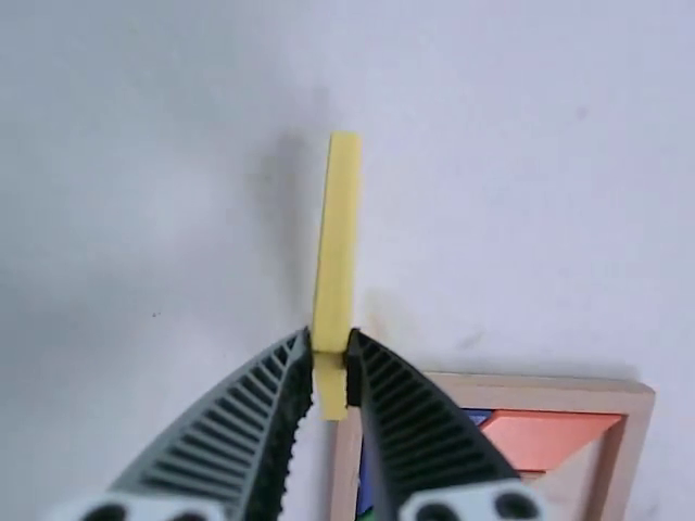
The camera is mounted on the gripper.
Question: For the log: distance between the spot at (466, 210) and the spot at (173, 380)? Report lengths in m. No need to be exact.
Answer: 0.13

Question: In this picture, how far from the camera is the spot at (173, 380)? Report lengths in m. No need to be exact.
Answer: 0.19

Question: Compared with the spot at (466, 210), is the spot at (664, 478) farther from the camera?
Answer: Yep.

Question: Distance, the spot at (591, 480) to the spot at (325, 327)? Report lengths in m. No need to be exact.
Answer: 0.15

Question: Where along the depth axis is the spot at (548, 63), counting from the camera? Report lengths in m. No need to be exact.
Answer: 0.16

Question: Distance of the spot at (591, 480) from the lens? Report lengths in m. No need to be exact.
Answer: 0.20

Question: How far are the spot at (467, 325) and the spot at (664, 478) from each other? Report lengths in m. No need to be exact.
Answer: 0.11

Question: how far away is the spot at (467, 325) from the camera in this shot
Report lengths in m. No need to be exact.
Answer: 0.19

